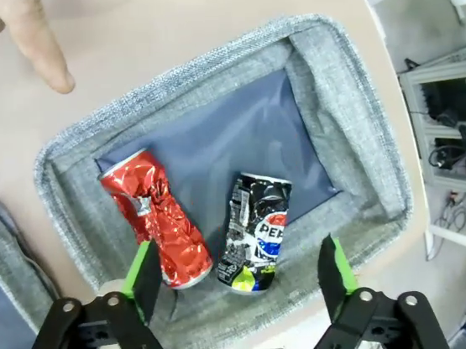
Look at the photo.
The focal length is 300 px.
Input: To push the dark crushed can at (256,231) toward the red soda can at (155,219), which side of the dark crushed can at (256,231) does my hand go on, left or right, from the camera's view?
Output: right
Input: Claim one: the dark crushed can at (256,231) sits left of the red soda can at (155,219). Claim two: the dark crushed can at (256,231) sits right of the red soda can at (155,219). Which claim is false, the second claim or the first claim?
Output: the first claim
